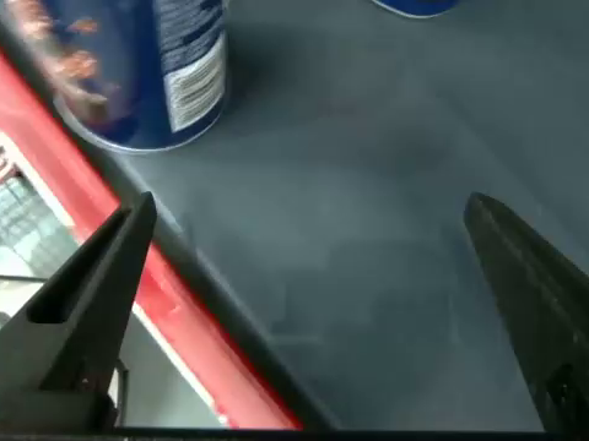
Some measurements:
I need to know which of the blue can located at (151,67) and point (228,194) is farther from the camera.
Point (228,194)
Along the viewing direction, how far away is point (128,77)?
0.114 m
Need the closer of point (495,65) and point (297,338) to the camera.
Point (297,338)
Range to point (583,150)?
0.211 m
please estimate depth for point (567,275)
0.086 m
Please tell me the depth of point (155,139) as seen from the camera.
0.147 m
